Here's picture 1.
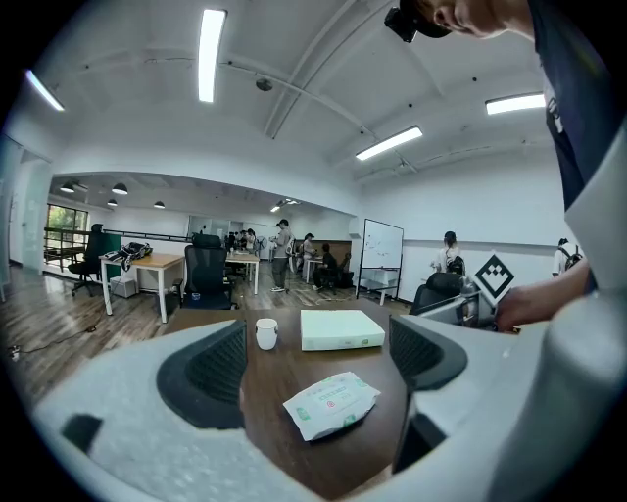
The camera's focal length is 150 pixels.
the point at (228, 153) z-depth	8 feet.
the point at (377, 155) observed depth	9 feet.
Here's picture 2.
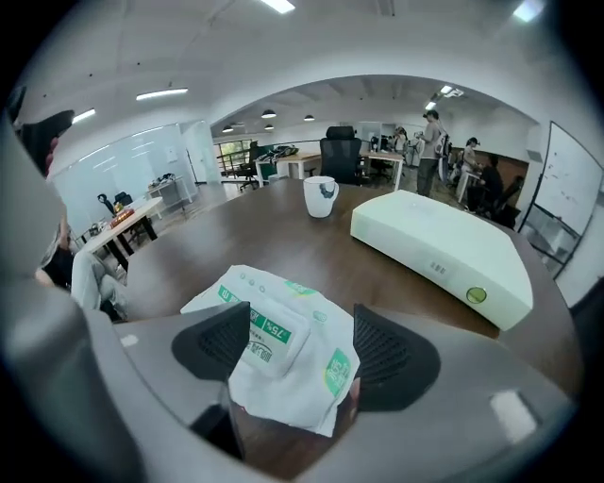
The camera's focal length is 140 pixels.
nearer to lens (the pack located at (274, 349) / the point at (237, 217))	The pack located at (274, 349).
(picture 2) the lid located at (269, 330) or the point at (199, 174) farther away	The point at (199, 174).
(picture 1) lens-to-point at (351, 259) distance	14 feet.
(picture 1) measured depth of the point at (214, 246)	5 feet.
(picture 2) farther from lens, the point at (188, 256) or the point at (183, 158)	The point at (183, 158).
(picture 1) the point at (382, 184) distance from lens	12 feet.
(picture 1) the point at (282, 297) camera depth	10 feet.
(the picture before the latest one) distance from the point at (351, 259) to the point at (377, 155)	9 feet.
